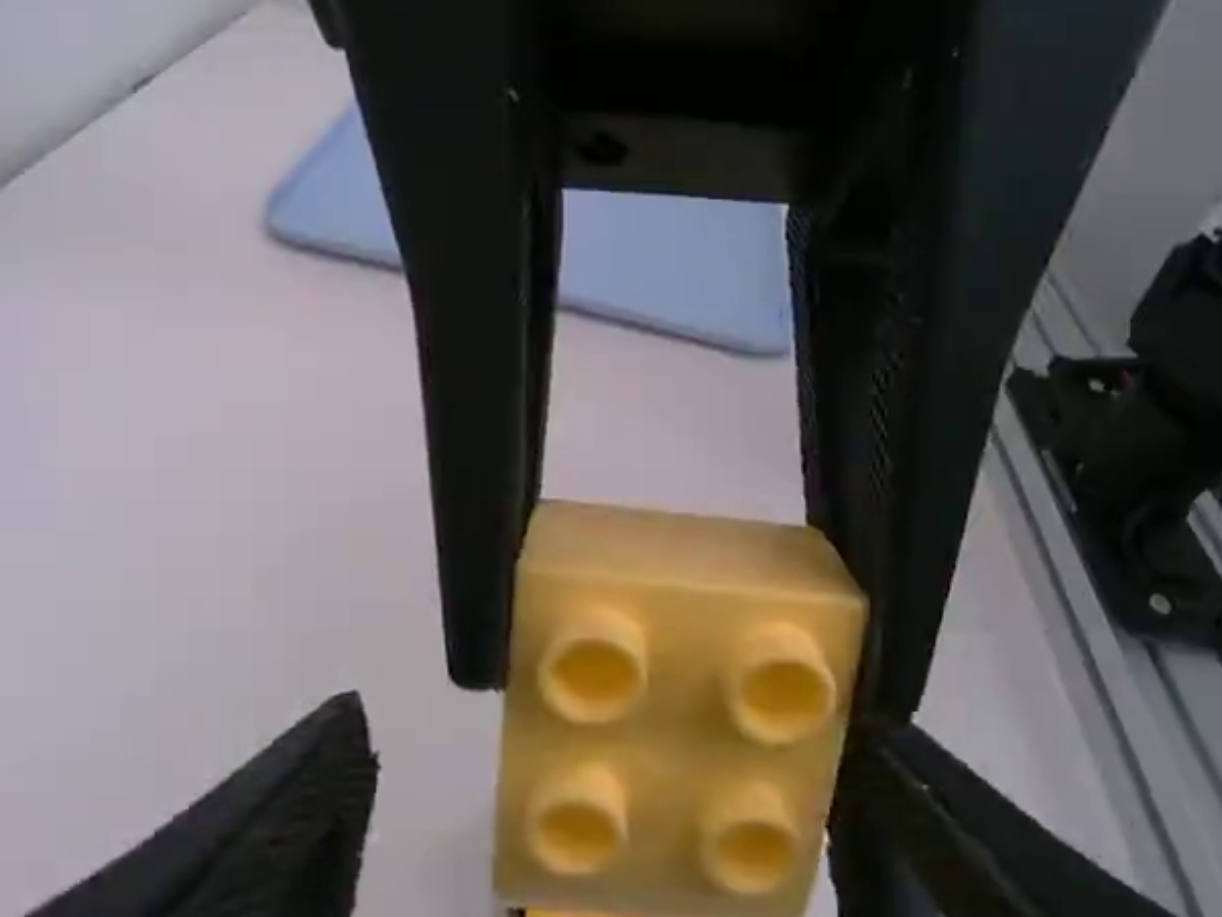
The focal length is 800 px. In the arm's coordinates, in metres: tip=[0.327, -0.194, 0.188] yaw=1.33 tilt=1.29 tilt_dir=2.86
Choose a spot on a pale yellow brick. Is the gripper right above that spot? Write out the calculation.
Pale yellow brick: pixel (684, 743)
Where the gripper would land: (598, 730)
Gap right in the image ≈ 0.005 m
Gap up in the image ≈ -0.012 m
Image right, in the arm's axes = (cos(yaw), sin(yaw)) = (cos(1.33), sin(1.33)) = (0.238, 0.971)
Image up, in the arm's axes = (-sin(yaw), cos(yaw)) = (-0.971, 0.238)
Move = gap right × image right + gap up × image up = 0.005 × (0.238, 0.971) + (-0.012) × (-0.971, 0.238) = (0.013, 0.002) m
Target = tip + move = (0.327, -0.194) + (0.013, 0.002) = (0.340, -0.192) m
Distance to move = √(0.013² + 0.002²) = 0.013 m
Lined up (within 0.02 m)? 0.013 < 0.02, so yes
